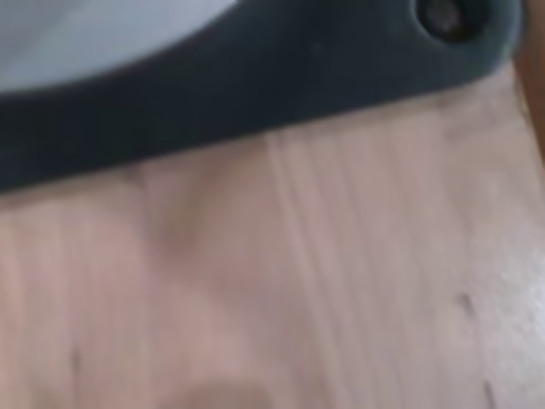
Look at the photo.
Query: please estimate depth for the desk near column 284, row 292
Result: ~19.1 cm
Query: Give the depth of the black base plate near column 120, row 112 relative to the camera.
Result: ~16.5 cm
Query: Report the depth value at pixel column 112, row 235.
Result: ~18.6 cm
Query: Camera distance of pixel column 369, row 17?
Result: ~19.3 cm
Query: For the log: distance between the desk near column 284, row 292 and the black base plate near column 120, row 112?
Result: ~4.3 cm
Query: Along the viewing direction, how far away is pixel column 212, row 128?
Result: ~17.5 cm
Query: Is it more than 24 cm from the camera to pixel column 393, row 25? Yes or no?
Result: no
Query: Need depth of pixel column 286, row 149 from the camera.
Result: ~19.2 cm
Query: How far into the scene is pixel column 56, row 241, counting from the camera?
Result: ~18.4 cm
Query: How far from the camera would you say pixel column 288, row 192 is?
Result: ~19.2 cm
